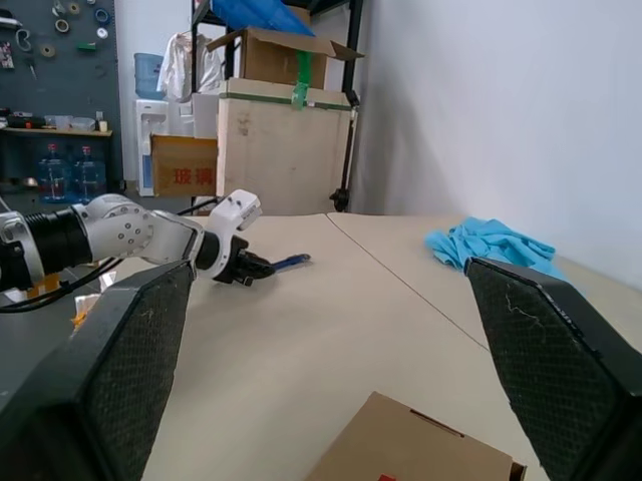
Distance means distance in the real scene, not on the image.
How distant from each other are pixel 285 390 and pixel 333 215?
571mm

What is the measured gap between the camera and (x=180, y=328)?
9.4 centimetres

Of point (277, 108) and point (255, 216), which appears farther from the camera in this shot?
point (277, 108)

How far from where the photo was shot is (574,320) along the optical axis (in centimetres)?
6.6

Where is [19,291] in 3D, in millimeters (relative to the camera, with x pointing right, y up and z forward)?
(-244, -45, 329)

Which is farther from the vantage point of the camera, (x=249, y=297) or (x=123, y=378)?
(x=249, y=297)

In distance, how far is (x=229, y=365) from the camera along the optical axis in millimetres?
375

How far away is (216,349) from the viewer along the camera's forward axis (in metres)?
0.396

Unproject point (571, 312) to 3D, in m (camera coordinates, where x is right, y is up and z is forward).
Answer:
(0.044, -0.013, 0.067)

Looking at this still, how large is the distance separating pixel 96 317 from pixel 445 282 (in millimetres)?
602

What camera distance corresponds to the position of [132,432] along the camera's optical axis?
6.6 cm

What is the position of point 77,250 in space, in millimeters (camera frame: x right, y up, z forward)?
(-205, -11, 345)

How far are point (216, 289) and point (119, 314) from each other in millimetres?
461

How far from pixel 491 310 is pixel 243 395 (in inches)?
11.62

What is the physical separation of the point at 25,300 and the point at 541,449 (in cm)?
42.3

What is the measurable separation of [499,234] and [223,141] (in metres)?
0.840

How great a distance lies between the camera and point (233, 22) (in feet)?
4.060

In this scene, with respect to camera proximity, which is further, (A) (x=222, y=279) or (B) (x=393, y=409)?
(A) (x=222, y=279)

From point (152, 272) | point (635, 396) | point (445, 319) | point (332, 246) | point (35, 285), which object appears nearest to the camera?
point (635, 396)

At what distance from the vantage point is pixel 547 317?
6.9 cm

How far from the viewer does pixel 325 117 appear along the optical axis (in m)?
1.259

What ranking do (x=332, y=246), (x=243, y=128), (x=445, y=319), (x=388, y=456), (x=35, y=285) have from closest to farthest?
1. (x=388, y=456)
2. (x=35, y=285)
3. (x=445, y=319)
4. (x=332, y=246)
5. (x=243, y=128)

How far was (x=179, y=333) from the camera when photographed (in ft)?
0.305
